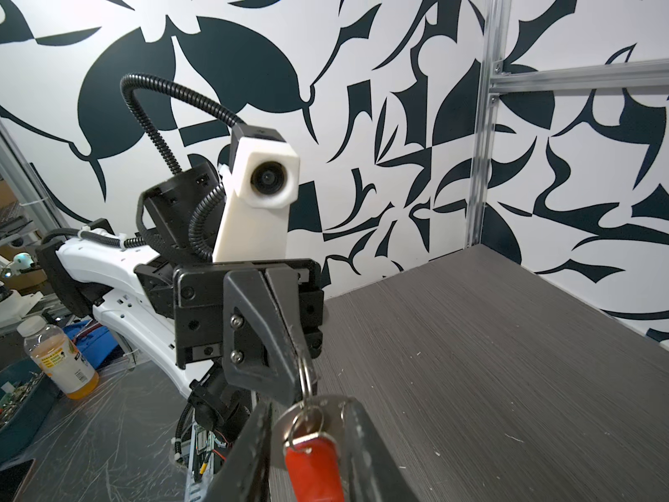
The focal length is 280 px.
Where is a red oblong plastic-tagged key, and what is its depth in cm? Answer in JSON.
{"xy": [312, 466], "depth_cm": 9.5}
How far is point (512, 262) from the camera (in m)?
0.750
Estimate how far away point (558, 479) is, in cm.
37.6
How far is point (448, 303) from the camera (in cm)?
67.3
